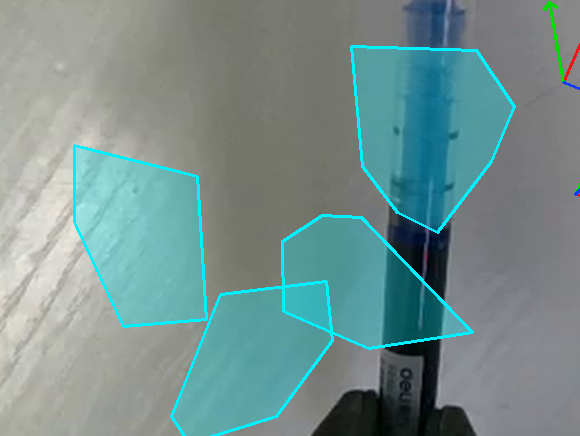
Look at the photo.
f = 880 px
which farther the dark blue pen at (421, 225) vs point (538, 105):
point (538, 105)
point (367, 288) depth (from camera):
18.1 centimetres
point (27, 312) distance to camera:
17.9 centimetres
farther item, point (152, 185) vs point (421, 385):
point (152, 185)
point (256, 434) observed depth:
18.8 centimetres
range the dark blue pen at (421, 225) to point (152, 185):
6.6 centimetres
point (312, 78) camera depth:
17.1 centimetres
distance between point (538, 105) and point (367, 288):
5.1 centimetres
